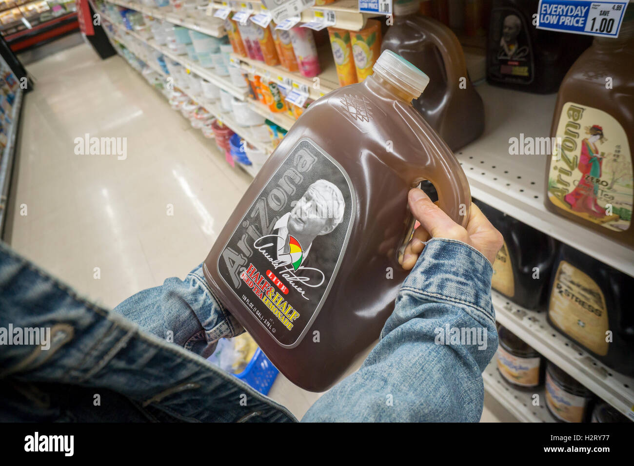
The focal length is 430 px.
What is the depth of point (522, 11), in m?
0.51
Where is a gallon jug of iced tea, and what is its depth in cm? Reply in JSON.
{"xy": [333, 225], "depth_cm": 38.6}
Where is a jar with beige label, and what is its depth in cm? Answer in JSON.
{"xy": [519, 361], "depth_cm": 67.4}
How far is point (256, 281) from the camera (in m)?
0.42
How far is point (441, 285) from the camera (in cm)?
32.3
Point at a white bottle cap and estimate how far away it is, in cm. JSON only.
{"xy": [401, 73], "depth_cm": 37.6}
